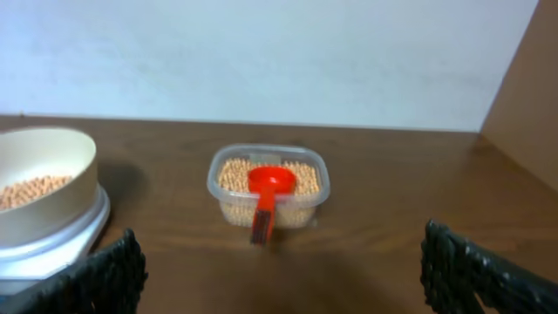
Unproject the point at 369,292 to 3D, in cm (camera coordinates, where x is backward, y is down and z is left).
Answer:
(-31.9, 15.6, -10.6)

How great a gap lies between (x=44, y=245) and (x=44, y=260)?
0.69 inches

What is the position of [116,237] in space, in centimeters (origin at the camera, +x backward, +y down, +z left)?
(-36.3, 10.6, 20.7)

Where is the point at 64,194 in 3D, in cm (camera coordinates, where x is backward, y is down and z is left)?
(-28.8, 4.1, 21.8)

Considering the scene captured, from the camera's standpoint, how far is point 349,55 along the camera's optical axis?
58.3 cm

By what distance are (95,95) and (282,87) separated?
1.287 feet

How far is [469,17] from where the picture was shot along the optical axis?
1.843 feet

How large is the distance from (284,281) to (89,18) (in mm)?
557

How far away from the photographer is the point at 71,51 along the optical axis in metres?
0.537

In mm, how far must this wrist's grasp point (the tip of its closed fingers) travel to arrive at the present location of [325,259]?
284

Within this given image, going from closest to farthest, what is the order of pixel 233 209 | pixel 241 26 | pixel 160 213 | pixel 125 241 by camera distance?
1. pixel 125 241
2. pixel 233 209
3. pixel 160 213
4. pixel 241 26

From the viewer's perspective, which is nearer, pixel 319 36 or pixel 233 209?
pixel 233 209

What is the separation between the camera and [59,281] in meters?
0.068

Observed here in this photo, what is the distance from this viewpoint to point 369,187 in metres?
0.480

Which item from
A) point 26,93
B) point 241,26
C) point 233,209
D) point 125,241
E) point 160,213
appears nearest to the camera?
point 125,241

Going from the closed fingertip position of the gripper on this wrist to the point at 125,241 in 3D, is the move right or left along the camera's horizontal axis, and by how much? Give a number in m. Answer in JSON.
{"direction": "left", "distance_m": 0.049}

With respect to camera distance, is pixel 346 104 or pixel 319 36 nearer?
pixel 319 36

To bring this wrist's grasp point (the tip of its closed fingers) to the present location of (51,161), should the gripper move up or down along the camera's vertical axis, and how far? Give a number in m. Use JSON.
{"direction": "up", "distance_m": 0.026}

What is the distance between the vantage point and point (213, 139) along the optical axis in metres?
0.580

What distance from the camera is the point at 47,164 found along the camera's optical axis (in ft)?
1.250

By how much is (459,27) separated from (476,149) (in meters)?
0.260

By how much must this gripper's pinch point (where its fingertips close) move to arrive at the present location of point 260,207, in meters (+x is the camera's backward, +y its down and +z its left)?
(-0.214, 0.022, 0.017)

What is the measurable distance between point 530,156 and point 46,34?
96.3 centimetres

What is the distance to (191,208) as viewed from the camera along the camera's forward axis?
0.414m

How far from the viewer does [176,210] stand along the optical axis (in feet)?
1.341

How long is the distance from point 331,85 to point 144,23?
389 mm

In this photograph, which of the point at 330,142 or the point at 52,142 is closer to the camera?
the point at 52,142
